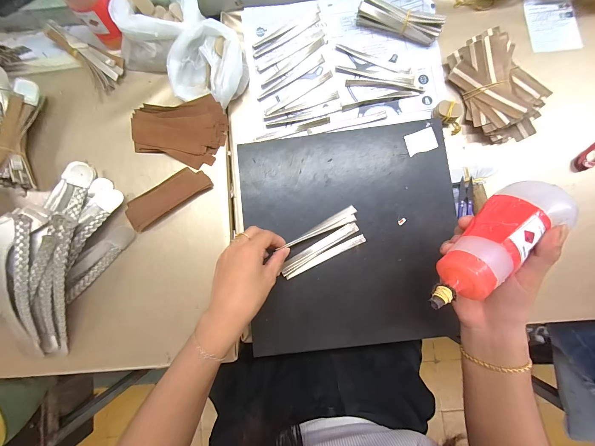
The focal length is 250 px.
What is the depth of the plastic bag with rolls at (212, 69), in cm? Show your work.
Opposite edges: (223, 24), (223, 108)
Real span ≈ 12.6 cm
Span in pixels = 108 - 24 = 84 px
Depth = focal length × real span / span in pixels = 250 × 12.6 / 84 = 37.5 cm
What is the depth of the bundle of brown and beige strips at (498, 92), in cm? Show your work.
Opposite edges: (466, 41), (535, 132)
Real span ≈ 16.8 cm
Span in pixels = √((535 - 466)² + (132 - 41)²) = 114 px
Depth = focal length × real span / span in pixels = 250 × 16.8 / 114 = 36.8 cm
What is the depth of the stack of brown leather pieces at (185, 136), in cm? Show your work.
Opposite edges: (131, 128), (228, 128)
Real span ≈ 14.6 cm
Span in pixels = 228 - 131 = 97 px
Depth = focal length × real span / span in pixels = 250 × 14.6 / 97 = 37.6 cm
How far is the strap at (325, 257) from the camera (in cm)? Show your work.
Opposite edges: (285, 276), (365, 237)
Real span ≈ 12.4 cm
Span in pixels = √((365 - 285)² + (276 - 237)²) = 89 px
Depth = focal length × real span / span in pixels = 250 × 12.4 / 89 = 34.8 cm
